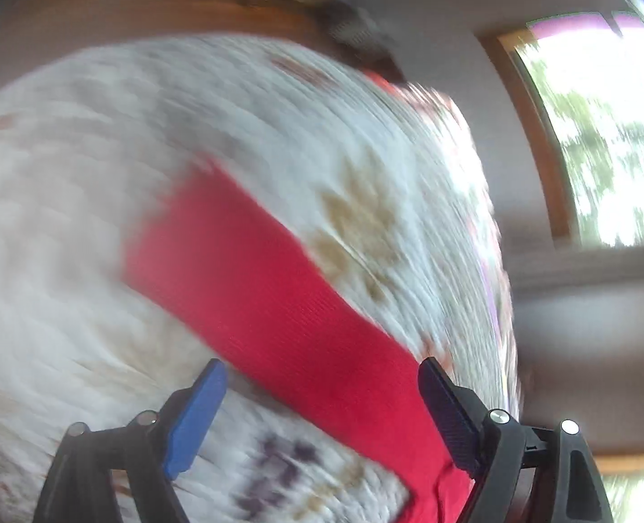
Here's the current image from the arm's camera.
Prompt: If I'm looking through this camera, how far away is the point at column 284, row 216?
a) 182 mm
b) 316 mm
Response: a)

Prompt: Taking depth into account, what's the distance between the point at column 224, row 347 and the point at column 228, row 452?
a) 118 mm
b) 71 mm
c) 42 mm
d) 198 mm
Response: b)

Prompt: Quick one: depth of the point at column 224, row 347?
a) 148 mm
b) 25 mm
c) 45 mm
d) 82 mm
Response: a)

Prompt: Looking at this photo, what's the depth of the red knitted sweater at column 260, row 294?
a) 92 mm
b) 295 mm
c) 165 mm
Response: c)

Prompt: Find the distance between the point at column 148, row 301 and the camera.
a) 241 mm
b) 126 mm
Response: b)

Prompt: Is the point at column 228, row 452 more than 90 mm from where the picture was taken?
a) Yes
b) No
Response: a)

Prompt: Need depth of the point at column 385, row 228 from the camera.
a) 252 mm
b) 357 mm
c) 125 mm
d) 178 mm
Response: a)

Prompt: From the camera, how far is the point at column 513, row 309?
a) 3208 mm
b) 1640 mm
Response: b)

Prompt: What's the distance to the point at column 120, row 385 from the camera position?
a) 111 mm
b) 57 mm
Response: a)

